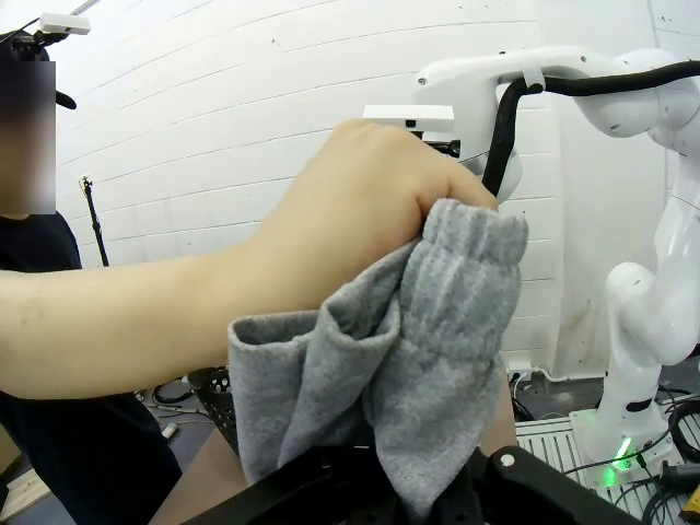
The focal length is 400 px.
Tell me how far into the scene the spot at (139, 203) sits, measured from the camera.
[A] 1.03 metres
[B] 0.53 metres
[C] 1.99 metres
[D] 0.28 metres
C
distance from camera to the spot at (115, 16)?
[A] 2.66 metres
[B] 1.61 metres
B
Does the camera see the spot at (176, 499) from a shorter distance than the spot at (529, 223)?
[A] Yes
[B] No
A
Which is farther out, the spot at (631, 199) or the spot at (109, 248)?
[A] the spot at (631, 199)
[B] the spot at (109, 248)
B
